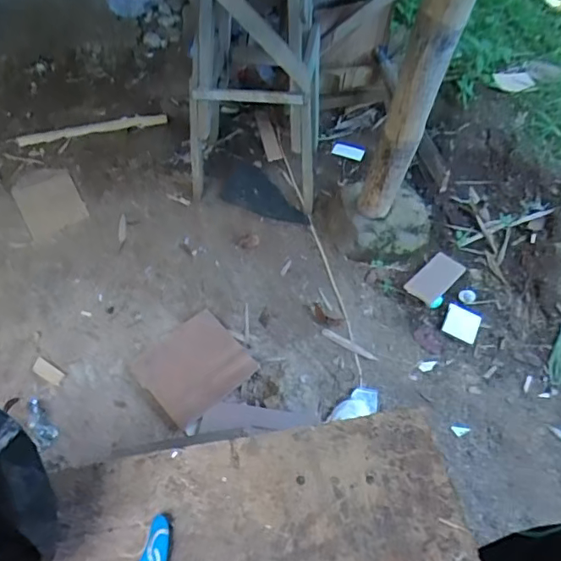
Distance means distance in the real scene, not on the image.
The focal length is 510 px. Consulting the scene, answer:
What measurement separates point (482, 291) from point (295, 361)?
0.590m

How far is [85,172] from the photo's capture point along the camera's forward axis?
5.184 ft

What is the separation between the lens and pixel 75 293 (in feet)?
4.465

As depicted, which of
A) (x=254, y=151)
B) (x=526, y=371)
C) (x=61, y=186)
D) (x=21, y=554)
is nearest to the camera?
(x=21, y=554)

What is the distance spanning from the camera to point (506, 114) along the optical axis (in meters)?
1.806

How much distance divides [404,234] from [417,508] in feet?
3.615

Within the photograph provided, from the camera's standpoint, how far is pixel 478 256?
154.8 centimetres

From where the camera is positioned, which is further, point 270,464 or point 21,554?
point 270,464

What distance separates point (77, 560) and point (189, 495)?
0.091 meters

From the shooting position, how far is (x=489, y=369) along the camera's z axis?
1.371 metres

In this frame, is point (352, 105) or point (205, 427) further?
point (352, 105)

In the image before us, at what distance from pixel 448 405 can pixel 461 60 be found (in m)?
1.390

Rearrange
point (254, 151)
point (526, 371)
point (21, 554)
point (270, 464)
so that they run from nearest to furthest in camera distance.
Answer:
point (21, 554), point (270, 464), point (526, 371), point (254, 151)

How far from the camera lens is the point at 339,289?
1.440 meters

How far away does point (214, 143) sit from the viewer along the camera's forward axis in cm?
169.4

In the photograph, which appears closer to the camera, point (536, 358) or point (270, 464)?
point (270, 464)

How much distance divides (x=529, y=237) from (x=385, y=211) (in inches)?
19.60

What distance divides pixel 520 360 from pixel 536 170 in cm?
70.4

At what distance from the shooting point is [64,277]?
1.376 meters

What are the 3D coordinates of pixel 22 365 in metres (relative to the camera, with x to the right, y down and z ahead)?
(-0.639, 0.210, 1.246)

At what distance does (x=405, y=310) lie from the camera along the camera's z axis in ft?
4.703

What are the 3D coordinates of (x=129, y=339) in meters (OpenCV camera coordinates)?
(-0.392, 0.152, 1.308)

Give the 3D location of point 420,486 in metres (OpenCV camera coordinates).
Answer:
(0.115, 0.170, 0.437)
